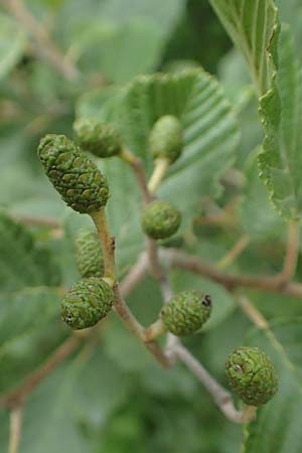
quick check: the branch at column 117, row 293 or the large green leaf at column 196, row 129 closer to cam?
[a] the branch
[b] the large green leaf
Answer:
a
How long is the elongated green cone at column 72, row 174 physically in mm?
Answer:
18 mm
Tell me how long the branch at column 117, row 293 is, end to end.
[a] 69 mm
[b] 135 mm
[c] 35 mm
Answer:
c
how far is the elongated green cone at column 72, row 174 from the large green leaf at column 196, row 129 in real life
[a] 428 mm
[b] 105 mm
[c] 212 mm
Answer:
b
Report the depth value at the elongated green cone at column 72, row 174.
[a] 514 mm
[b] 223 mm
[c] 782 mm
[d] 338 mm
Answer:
b
